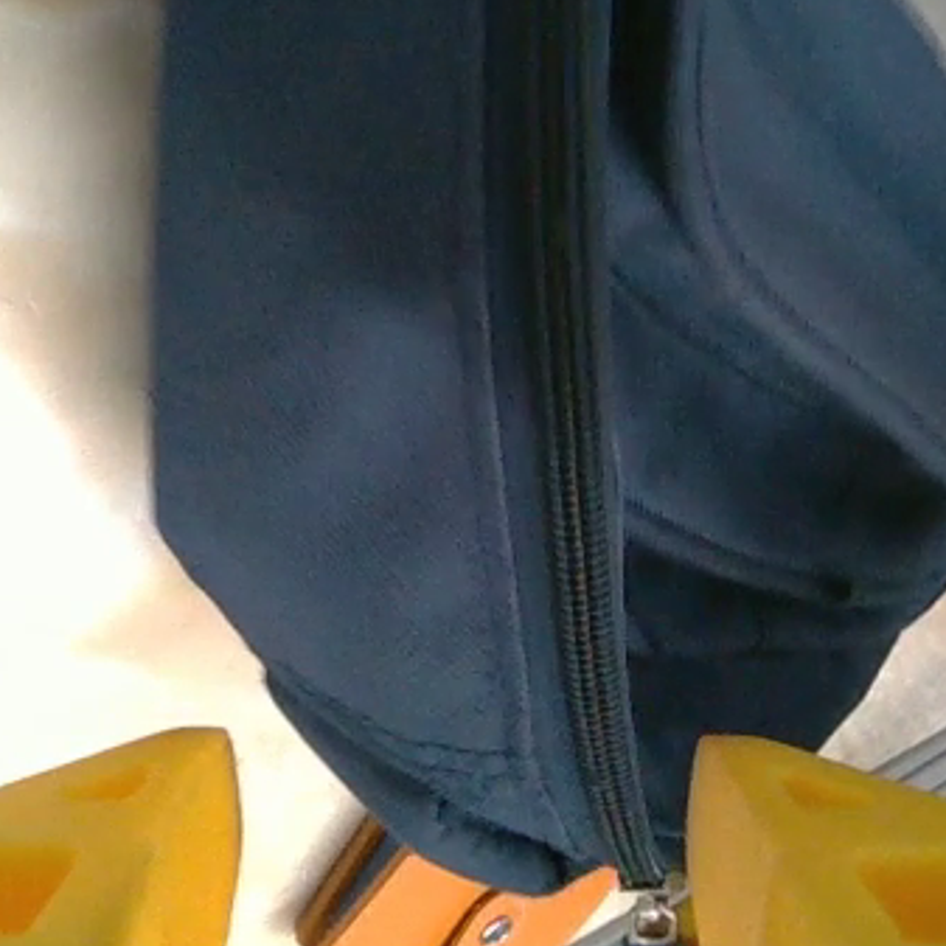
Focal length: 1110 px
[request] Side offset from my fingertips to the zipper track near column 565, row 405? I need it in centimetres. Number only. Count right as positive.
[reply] +1.0
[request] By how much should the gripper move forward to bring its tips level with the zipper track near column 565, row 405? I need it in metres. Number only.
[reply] 0.033
